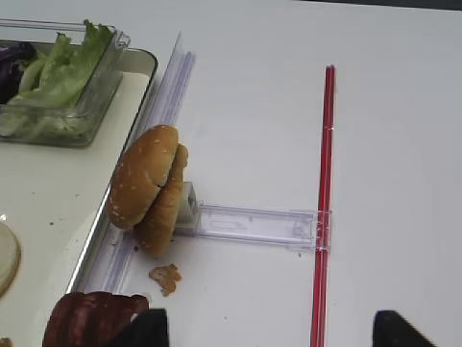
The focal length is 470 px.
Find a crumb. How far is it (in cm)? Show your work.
Pixel: (165, 274)
Edge pixels: (159, 266), (175, 288)
Apparent size = √((175 - 159)² + (288 - 266)²) = 27 px
True size ≈ 2.3 cm
Distance from the camera = focal length × true size / apparent size = 470 × 2.3 / 27 = 40.0 cm
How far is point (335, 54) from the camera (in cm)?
54.7
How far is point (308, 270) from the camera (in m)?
0.380
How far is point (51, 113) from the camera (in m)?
0.431
